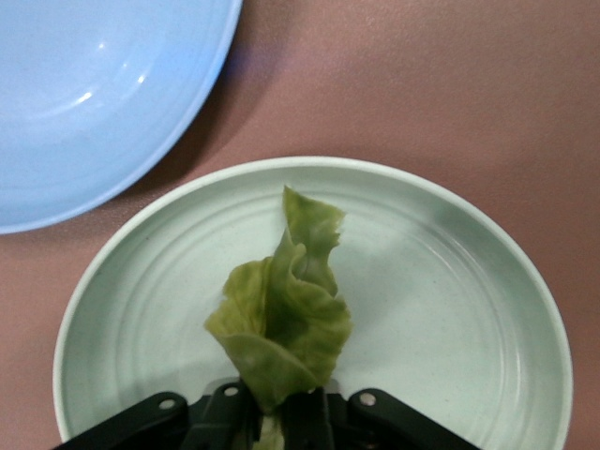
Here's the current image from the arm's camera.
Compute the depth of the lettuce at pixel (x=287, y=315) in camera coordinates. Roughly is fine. The z-distance from the camera to the lettuce at pixel (x=287, y=315) is 0.13 metres.
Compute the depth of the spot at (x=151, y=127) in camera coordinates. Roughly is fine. The z-distance from the camera to the spot at (x=151, y=127) is 0.12 metres.
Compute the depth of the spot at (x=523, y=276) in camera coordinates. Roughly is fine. The z-distance from the camera to the spot at (x=523, y=276) is 0.13 metres.
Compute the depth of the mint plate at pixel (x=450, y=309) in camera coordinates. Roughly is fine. The z-distance from the camera to the mint plate at pixel (x=450, y=309) is 0.14 metres.
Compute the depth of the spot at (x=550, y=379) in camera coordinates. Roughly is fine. The z-distance from the camera to the spot at (x=550, y=379) is 0.13 metres.
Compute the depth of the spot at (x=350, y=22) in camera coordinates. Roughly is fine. The z-distance from the camera to the spot at (x=350, y=22) is 0.13 metres.
